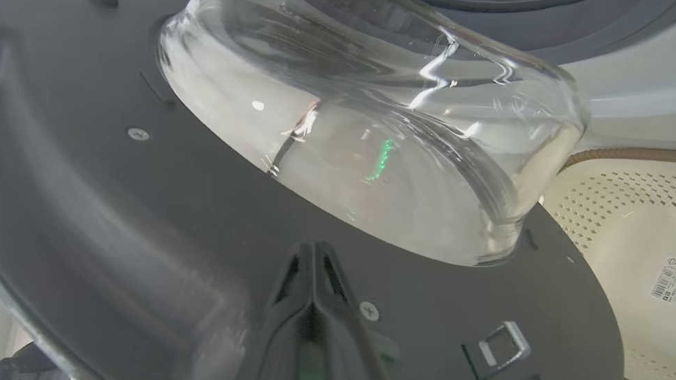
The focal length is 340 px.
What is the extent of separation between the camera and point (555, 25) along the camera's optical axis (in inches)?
13.12

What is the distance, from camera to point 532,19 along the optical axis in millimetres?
345

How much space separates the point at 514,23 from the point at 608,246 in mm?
297

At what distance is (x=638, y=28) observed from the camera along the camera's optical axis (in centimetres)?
28.5

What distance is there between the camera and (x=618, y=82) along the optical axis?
345 mm

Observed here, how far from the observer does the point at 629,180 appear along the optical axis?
428mm

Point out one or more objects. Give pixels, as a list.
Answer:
- metal latch (498,348)

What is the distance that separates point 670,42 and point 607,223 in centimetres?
23.4

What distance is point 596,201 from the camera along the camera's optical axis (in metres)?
0.45

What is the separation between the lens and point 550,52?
13.34 inches

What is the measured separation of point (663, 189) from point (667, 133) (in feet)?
0.29

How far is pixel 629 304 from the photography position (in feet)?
1.47

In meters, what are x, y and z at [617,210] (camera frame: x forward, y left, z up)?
(0.440, -0.340, -0.026)

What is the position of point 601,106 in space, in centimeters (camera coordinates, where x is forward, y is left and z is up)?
(37.8, -26.8, 8.5)

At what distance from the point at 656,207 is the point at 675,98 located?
6.63 inches
